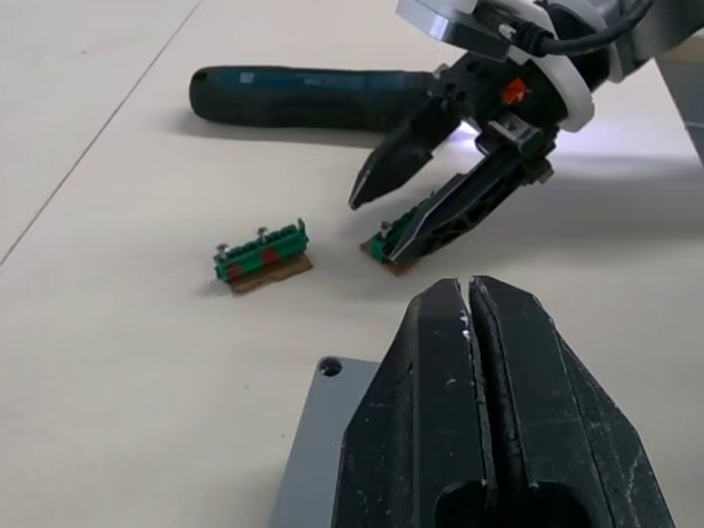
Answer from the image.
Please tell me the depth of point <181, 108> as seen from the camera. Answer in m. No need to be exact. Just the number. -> 0.43
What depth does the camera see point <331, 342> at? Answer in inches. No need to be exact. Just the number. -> 11
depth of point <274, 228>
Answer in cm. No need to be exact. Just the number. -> 33
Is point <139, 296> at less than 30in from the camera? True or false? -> true
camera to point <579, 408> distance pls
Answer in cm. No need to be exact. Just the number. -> 6
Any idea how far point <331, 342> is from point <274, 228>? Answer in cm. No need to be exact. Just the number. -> 8
